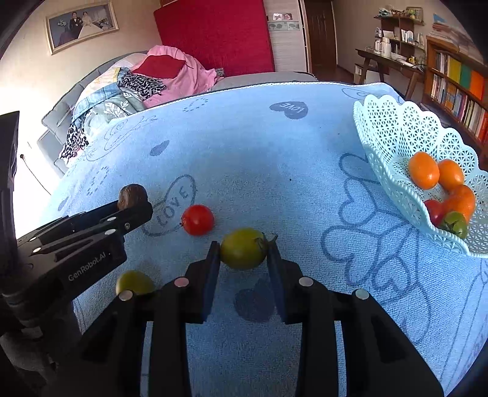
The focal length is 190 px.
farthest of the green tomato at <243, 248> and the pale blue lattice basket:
pale blue lattice basket
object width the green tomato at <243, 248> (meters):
0.028
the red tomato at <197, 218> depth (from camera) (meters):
0.149
